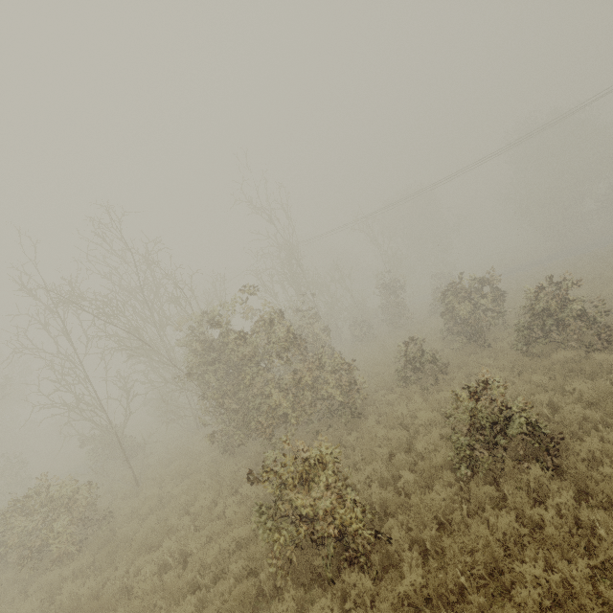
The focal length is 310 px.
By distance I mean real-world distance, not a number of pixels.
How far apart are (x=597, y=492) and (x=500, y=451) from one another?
166cm

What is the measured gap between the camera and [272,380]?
11.5 metres

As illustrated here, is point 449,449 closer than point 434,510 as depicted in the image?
No

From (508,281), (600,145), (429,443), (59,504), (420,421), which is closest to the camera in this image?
(429,443)

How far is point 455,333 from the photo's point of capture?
54.3 feet

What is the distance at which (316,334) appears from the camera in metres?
17.3

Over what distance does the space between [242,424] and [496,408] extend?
8.58 metres

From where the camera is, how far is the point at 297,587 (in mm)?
6090

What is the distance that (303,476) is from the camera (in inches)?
252

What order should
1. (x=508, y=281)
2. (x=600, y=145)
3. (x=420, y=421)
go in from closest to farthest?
(x=420, y=421)
(x=508, y=281)
(x=600, y=145)

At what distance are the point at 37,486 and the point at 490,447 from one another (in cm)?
1438

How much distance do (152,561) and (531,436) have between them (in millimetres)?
9949

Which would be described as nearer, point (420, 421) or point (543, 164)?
point (420, 421)

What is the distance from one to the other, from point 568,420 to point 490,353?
642 cm

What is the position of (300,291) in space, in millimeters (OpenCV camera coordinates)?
(-448, -1067, 22031)

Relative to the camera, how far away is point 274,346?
9992mm

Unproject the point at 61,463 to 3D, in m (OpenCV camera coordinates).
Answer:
(-19.06, 12.20, 23.88)

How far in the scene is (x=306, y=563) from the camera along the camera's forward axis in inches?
243

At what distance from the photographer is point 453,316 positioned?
15.7 m

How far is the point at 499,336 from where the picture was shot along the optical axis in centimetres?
1460

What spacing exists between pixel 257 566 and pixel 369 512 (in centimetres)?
273

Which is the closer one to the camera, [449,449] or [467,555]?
[467,555]

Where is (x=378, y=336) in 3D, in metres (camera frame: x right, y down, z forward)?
(5.99, 2.50, 25.41)
